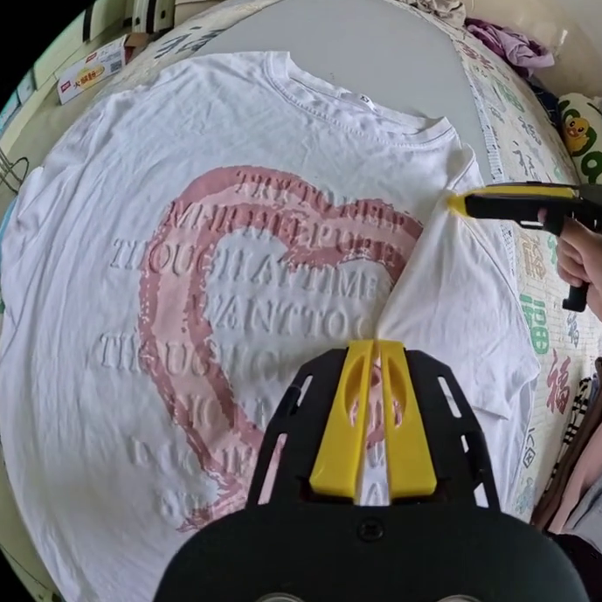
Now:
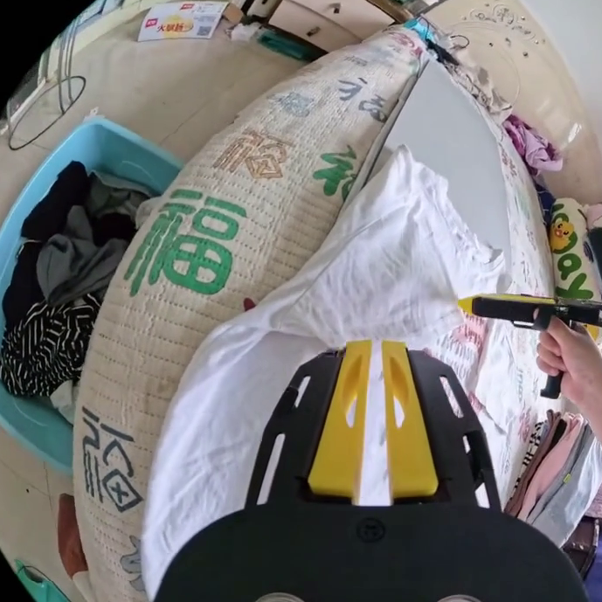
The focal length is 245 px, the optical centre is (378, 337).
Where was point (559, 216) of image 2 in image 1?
[568, 113]
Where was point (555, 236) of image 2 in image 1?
[569, 136]
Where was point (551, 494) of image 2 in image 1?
out of view
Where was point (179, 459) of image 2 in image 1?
out of view
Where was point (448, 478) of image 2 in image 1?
on the gripper
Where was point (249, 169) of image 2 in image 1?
out of view
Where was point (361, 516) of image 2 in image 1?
on the gripper
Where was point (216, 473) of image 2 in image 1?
out of view
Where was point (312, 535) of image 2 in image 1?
on the gripper
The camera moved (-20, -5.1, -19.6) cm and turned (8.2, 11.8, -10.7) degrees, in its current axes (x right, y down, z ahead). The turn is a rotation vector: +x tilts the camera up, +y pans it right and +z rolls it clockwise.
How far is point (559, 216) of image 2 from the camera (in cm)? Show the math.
Same point in image 1: (568, 113)
Lens distortion: too large to triangulate
Depth by eye ~ 122.3 cm
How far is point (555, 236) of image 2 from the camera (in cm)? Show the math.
Same point in image 1: (569, 136)
Lens distortion: too large to triangulate
Depth by eye ~ 123.1 cm
